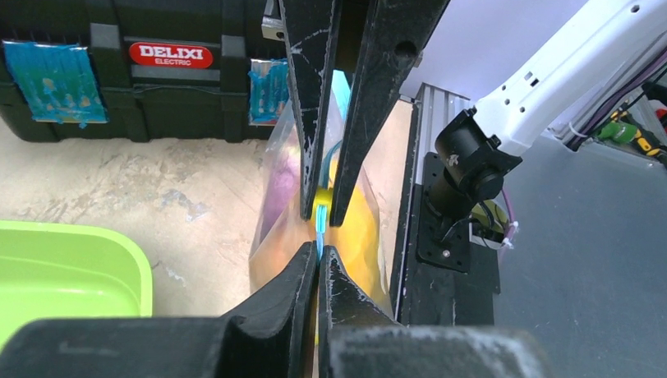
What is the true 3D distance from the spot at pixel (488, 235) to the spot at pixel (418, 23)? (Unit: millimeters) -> 436
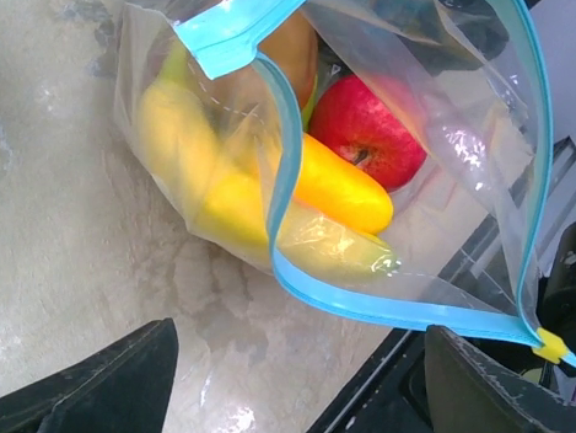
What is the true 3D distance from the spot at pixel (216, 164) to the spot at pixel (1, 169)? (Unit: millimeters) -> 121
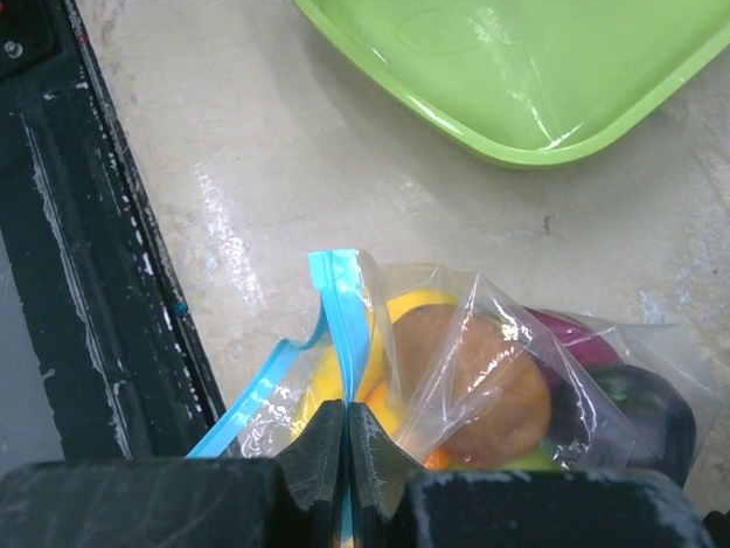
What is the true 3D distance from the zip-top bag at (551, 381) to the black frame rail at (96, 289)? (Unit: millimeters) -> 334
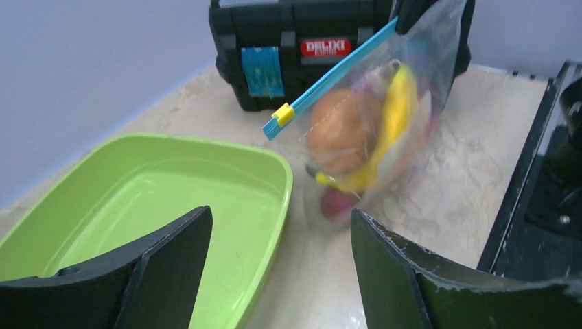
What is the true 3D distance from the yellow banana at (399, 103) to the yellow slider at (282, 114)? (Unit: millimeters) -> 118
